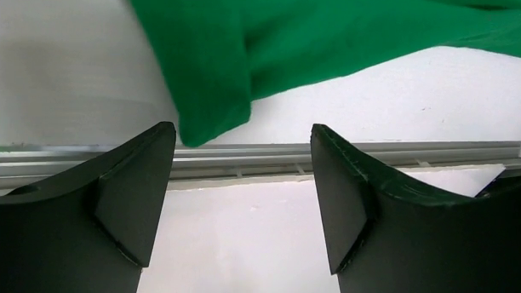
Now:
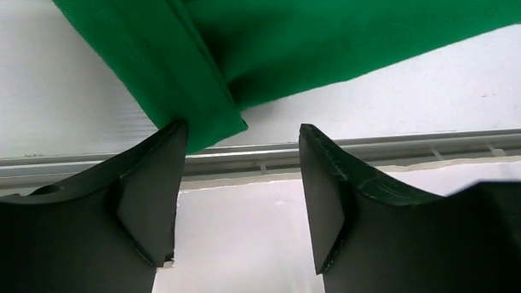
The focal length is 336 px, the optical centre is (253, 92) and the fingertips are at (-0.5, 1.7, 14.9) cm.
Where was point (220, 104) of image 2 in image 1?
[241, 91]
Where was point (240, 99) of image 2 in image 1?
[256, 88]
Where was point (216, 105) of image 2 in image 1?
[238, 91]
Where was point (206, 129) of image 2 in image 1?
[220, 117]
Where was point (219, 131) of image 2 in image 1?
[228, 121]
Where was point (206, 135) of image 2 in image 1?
[217, 125]
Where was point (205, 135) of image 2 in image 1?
[217, 124]
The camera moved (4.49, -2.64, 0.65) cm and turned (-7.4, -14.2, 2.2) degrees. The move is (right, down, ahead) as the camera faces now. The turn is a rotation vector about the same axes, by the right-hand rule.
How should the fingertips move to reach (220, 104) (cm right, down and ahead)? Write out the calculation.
Same point in image 1: (241, 91)
Lens distortion: small
Without the rotation = (241, 91) rotated by (7.4, 14.2, -2.2) degrees = (325, 45)
Parallax in x = 325 - 220 = 105 px
Pixels from centre = 325 - 253 = 72 px
Depth = (focal length * move right - pixels from centre * move ahead) / parallax = (336 * 4.49 - 72 * 0.65) / 105 = (1508.64 - 46.8) / 105 = 1461.84 / 105 = 13.9 cm
Right of the camera = (x - centre x) * depth / focal length = (220 - 253) * 13.9 / 336 = -1.4 cm
Down from the camera = (y - centre y) * depth / focal length = (104 - 92) * 13.9 / 336 = 0.5 cm
Offset = (right, down, depth) - fingertips = (-1.4, 0.5, 13.9) - (-0.5, 1.7, 14.9) = (-0.9, -1.2, -1.0) cm
Between the fingers? maybe
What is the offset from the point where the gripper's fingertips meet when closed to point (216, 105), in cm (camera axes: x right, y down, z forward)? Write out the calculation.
Same point in image 1: (238, 91)
Lens distortion: small
Without the rotation = (238, 91) rotated by (7.4, 14.2, -2.2) degrees = (322, 46)
Parallax in x = 322 - 216 = 106 px
Pixels from centre = 322 - 253 = 69 px
Depth = (focal length * move right - pixels from centre * move ahead) / parallax = (336 * 4.49 - 69 * 0.65) / 106 = (1508.64 - 44.85) / 106 = 1463.79 / 106 = 13.8 cm
Right of the camera = (x - centre x) * depth / focal length = (216 - 253) * 13.8 / 336 = -1.5 cm
Down from the camera = (y - centre y) * depth / focal length = (105 - 92) * 13.8 / 336 = 0.5 cm
Offset = (right, down, depth) - fingertips = (-1.5, 0.5, 13.8) - (-0.5, 1.7, 14.9) = (-1.0, -1.2, -1.1) cm
Between the fingers? maybe
